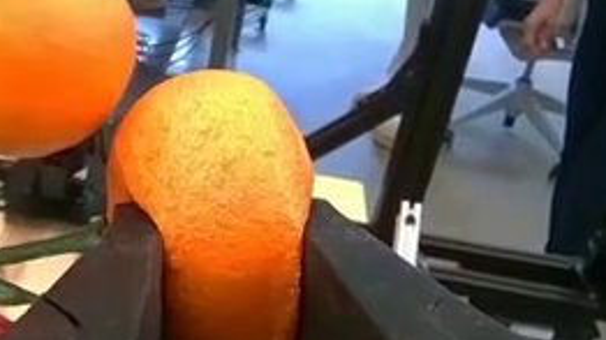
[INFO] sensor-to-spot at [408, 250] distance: 78.5 centimetres.
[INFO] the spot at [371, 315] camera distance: 7.6 centimetres.
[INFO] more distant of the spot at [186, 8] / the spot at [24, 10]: The spot at [186, 8].
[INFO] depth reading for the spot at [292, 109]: 298.1 centimetres.
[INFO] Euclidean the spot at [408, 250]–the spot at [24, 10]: 71.3 centimetres.
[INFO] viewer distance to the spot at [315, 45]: 357.5 centimetres.
